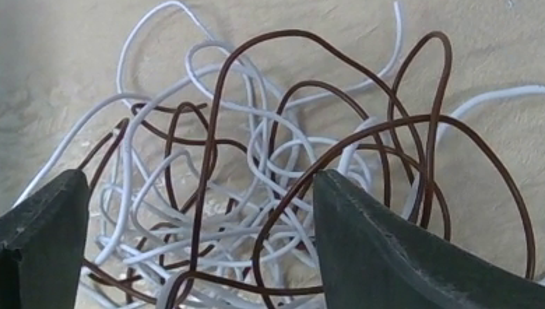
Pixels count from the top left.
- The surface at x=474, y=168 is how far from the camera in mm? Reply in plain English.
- That's 208 mm.
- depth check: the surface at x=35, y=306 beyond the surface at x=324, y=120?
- No
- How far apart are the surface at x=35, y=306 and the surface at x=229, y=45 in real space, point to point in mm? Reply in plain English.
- About 158 mm, straight-line.
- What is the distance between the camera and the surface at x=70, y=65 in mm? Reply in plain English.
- It's roughly 260 mm from the lens.
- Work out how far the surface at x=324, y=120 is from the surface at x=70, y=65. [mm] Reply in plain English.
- Roughly 117 mm.
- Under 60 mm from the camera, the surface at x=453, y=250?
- No
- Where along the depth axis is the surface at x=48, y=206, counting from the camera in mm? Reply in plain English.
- Roughly 112 mm from the viewpoint.
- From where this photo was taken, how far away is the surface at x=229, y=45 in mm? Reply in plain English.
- It's about 240 mm away.
